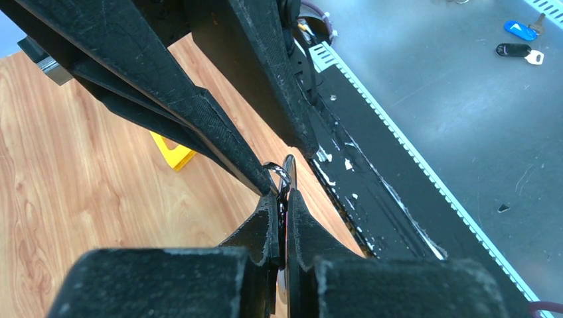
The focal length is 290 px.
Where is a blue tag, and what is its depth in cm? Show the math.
Pixel: (514, 26)
Edges: (506, 23), (536, 38)
Span in the image = √((536 - 506)² + (38 - 23)²) = 34 px
True span ≈ 5.0 cm
Depth = focal length · true span / span in the image = 290 · 5.0 / 34 = 42.6 cm
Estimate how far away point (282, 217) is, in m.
0.110
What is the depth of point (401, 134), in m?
0.400
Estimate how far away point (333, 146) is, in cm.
40.0
